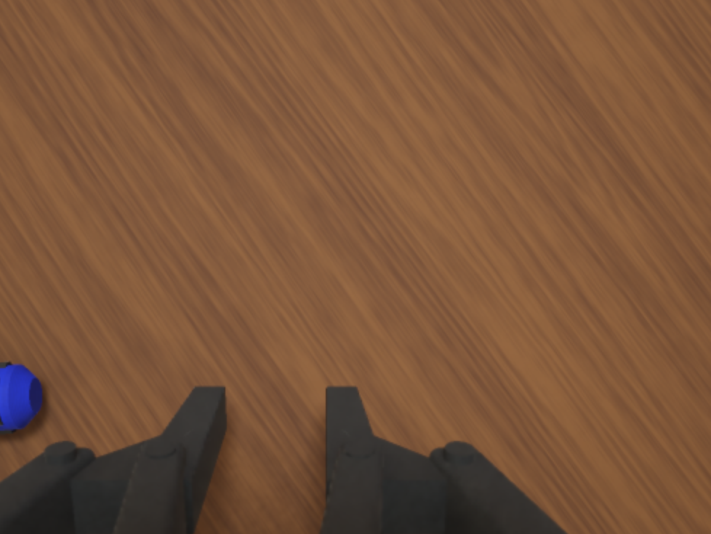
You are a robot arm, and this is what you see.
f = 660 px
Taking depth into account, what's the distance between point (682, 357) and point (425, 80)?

89 mm

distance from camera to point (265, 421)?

147 mm

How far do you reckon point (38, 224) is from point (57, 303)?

19 mm

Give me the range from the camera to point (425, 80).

163 mm

